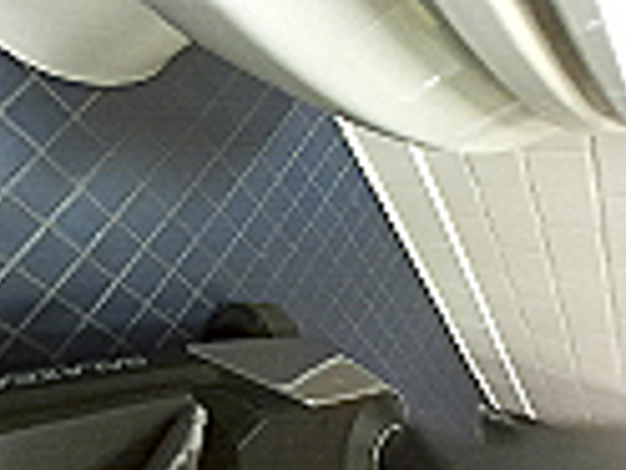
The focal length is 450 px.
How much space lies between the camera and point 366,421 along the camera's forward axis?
0.417 metres

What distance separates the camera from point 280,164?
68.4 cm

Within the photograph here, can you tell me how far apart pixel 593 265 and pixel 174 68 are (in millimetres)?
709

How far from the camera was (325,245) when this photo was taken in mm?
787

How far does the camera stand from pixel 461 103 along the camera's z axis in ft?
0.596

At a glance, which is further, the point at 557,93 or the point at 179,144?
the point at 179,144

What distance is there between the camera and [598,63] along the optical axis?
0.132 m

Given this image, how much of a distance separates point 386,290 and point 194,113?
21.90 inches

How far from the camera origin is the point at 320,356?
475 mm

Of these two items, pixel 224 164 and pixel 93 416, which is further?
pixel 224 164

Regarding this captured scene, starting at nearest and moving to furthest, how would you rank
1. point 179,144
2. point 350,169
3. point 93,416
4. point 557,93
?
point 557,93, point 93,416, point 179,144, point 350,169

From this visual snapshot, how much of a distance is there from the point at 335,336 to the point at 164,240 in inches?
16.17

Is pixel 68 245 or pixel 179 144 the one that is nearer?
pixel 68 245

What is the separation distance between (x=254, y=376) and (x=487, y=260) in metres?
0.649

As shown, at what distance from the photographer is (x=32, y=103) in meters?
0.423

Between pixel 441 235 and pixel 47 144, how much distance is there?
0.703 m

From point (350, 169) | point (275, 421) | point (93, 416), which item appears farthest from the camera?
point (350, 169)

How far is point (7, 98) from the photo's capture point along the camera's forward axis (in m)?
0.406

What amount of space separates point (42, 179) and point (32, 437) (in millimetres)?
279

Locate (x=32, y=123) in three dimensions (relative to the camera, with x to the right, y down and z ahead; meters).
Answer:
(-0.278, -0.111, 0.424)

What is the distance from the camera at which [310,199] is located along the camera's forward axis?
74.5 cm

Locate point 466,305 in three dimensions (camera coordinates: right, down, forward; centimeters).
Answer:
(34.9, 16.3, 107.9)

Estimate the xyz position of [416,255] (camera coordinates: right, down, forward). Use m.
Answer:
(0.219, 0.044, 1.006)
